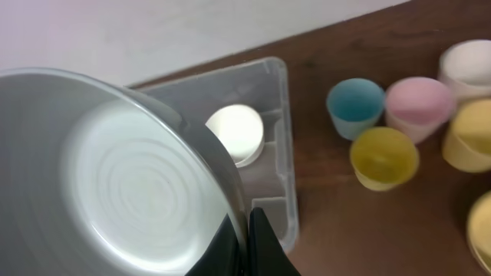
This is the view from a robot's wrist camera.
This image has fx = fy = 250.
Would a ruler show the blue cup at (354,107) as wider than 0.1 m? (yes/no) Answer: No
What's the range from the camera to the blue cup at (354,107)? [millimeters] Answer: 384 mm
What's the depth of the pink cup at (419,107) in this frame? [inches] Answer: 13.7 in
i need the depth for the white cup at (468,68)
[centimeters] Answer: 33.8 cm
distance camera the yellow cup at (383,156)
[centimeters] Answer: 35.7 cm
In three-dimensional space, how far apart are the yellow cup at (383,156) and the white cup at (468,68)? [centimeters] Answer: 16.4 cm
